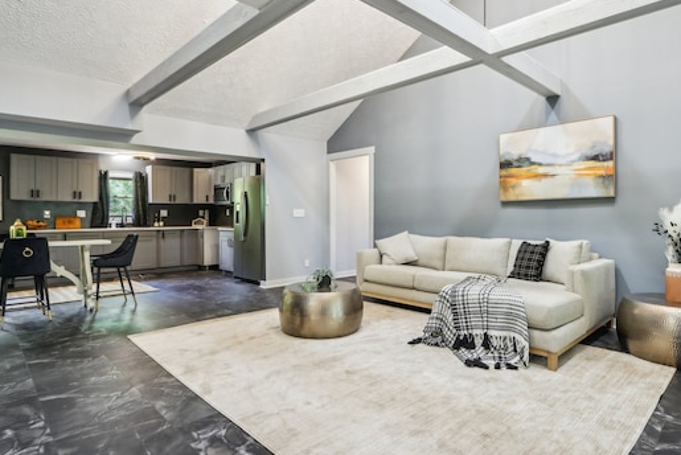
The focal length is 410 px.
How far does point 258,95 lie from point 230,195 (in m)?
3.19

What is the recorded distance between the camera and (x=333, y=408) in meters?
2.39

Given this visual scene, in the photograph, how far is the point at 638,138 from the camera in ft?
12.0

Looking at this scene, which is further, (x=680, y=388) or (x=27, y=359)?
(x=27, y=359)

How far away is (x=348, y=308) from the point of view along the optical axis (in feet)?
12.1

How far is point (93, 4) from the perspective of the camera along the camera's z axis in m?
3.70

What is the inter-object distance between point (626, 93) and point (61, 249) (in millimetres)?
8229

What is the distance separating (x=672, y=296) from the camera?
2976 mm

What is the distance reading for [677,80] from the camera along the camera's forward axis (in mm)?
3406

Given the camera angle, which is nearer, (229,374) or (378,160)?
(229,374)

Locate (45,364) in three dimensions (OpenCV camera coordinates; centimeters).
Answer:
(-220, 102, 327)

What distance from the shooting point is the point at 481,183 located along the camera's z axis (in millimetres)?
4941

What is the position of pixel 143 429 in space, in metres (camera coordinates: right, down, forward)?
(-1.03, 1.06, 2.26)

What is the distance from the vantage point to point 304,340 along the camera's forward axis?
3.65m

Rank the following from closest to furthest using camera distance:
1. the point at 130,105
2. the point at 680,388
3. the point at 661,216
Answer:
the point at 680,388
the point at 661,216
the point at 130,105

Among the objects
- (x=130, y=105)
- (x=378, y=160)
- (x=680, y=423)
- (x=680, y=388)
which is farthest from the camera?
(x=378, y=160)

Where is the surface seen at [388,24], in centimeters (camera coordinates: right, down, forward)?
(65, -273, 532)

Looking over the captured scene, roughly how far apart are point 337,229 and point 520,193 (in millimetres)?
3500

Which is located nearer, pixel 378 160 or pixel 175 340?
pixel 175 340

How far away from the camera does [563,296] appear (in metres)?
3.05

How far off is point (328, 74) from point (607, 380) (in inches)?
188

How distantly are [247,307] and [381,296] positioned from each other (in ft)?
5.35

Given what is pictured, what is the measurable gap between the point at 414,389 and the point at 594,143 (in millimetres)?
3107
